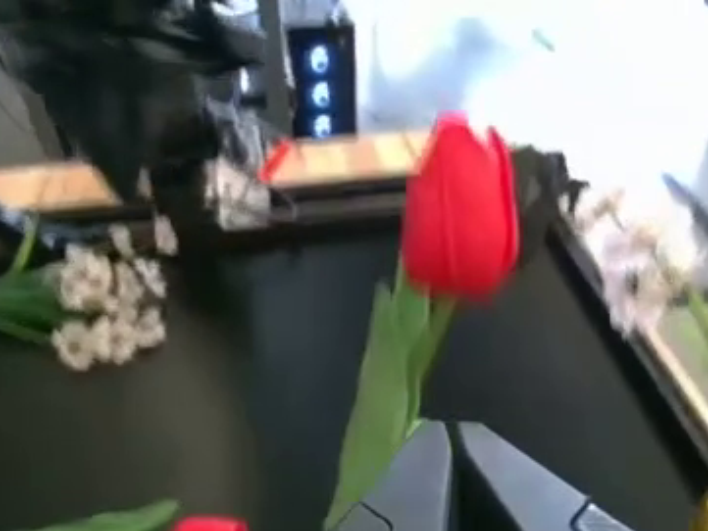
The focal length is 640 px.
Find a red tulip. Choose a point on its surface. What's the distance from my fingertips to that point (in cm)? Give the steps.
Where the fingertips would meet: at (464, 455), depth ~ 10.9 cm
Red tulip: at (459, 222), depth ~ 15.8 cm
Forward = object depth - fingertip depth = 15.8 - 10.9 = 4.9 cm
Right of the fingertips ~ 0.4 cm
Down from the fingertips ~ -4.9 cm
Total distance = sqrt(forward**2 + right**2 + down**2) = sqrt(4.9**2 + 0.4**2 + (-4.9)**2) = 6.9 cm
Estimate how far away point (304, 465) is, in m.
0.47
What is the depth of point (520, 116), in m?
2.64
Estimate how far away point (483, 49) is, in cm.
311.0
